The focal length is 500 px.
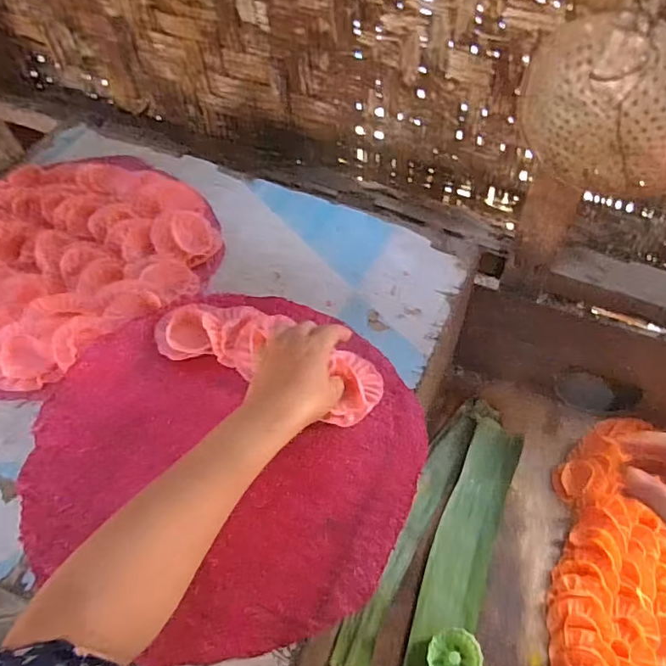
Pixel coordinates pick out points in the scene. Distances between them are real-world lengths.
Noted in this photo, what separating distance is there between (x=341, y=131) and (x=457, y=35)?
230 mm

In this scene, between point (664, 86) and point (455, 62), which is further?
point (455, 62)

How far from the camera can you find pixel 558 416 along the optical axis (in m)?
0.722

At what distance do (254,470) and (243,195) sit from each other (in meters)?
0.410

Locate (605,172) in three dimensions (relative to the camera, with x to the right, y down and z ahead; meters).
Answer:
(0.260, -0.149, 0.474)

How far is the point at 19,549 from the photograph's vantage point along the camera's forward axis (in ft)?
1.322

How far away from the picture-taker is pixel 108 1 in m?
0.846

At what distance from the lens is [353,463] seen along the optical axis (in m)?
0.436

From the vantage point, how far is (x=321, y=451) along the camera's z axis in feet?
1.460

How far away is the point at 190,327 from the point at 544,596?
1.716 ft

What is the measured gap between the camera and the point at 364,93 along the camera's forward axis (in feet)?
2.514

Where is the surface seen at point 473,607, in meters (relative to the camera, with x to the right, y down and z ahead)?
(0.175, 0.340, 0.559)

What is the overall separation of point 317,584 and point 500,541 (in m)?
0.343

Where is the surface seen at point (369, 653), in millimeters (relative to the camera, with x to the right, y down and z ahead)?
(42, 373, 530)

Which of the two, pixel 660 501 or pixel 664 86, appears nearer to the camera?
pixel 660 501

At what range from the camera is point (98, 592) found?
11.05 inches

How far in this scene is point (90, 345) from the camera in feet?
1.653

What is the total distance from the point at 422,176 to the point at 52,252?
519mm

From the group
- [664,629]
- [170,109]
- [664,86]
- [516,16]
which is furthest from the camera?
[170,109]

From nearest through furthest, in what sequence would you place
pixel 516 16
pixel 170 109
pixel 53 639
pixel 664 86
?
pixel 53 639 < pixel 664 86 < pixel 516 16 < pixel 170 109

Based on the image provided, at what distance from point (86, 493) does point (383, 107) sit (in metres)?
0.629

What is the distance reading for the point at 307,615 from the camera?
0.361 m

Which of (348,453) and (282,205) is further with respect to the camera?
(282,205)
